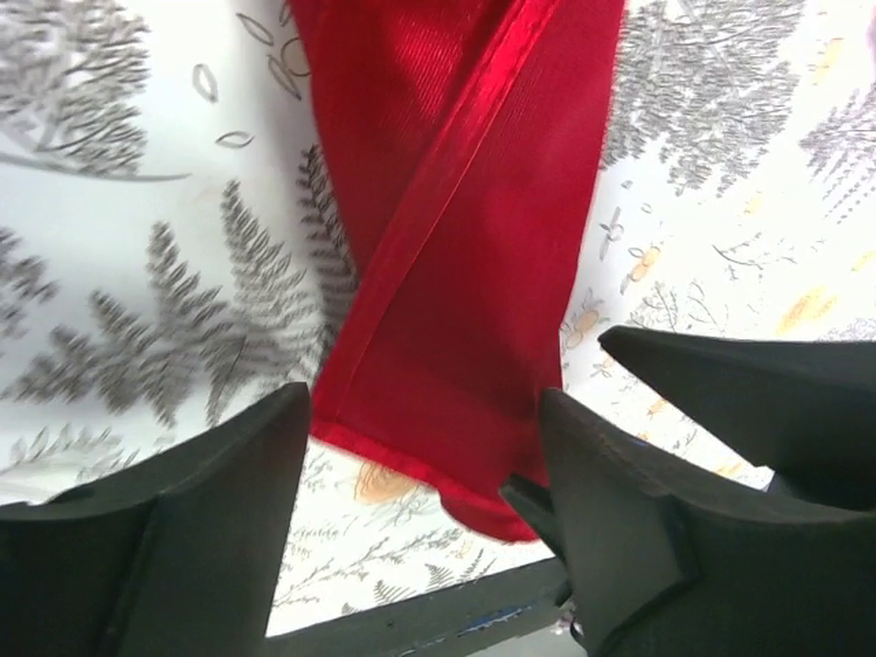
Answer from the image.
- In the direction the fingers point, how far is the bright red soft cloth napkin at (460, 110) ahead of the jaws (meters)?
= 0.023
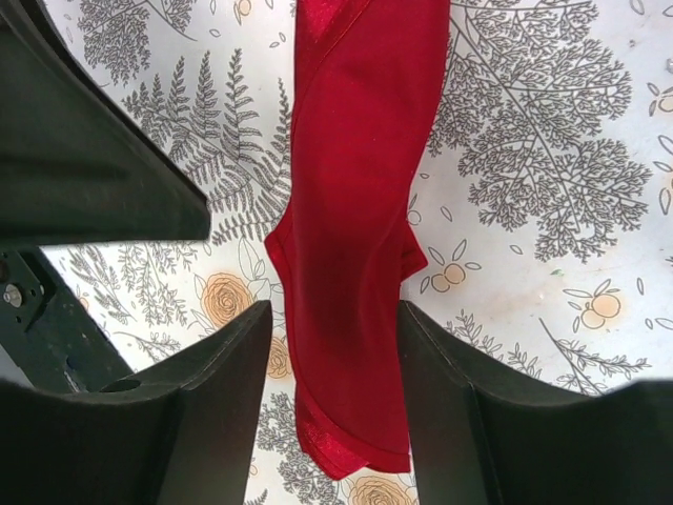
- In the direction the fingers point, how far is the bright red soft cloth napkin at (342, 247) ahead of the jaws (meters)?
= 0.039
